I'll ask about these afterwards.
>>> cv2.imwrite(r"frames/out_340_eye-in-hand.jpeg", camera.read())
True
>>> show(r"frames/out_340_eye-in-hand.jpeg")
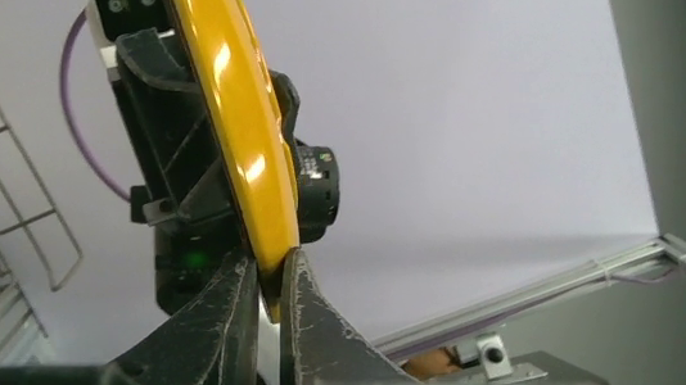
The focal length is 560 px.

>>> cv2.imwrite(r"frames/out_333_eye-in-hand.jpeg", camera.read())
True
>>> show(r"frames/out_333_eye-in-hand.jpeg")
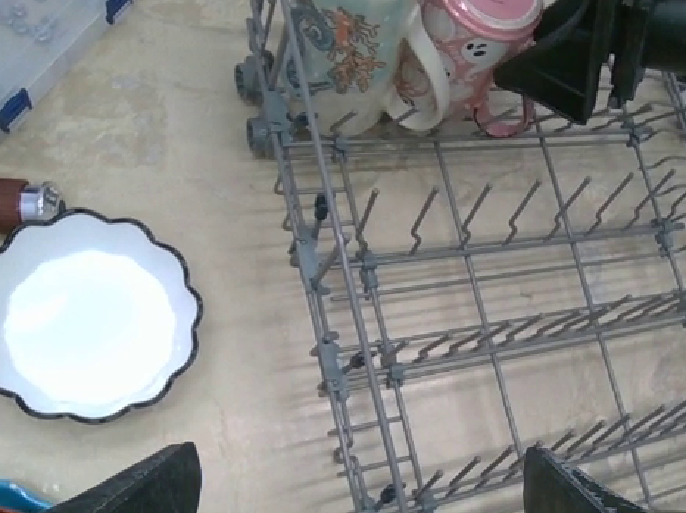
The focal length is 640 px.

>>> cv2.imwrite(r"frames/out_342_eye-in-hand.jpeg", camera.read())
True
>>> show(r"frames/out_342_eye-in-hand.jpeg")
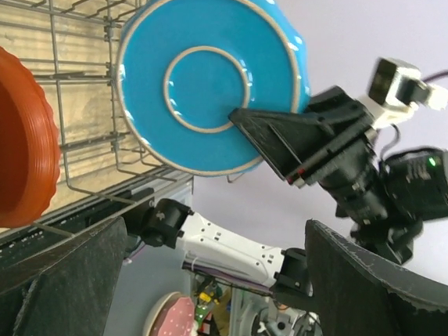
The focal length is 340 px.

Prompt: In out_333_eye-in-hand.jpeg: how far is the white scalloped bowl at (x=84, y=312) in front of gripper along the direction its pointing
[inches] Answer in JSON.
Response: {"estimate_in": 9.1}

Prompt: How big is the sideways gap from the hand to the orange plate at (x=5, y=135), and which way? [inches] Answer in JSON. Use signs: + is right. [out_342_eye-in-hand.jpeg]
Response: {"right_in": -7.0}

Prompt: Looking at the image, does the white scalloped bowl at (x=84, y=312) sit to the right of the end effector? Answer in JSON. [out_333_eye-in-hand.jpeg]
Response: {"estimate": false}

